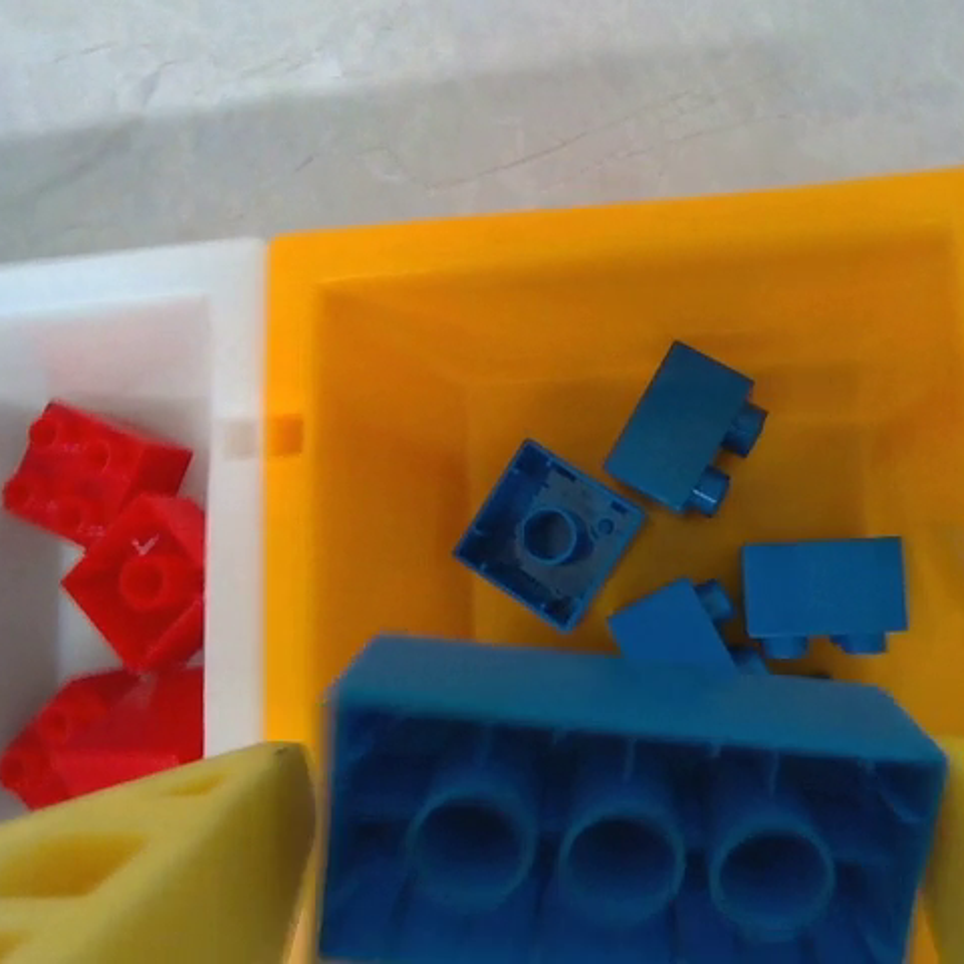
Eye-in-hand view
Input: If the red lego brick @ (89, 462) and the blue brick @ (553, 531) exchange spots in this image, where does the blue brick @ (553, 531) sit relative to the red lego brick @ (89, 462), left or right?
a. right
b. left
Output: b. left
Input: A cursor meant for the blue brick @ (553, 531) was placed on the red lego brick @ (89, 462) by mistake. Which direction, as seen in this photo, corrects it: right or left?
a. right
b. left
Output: a. right
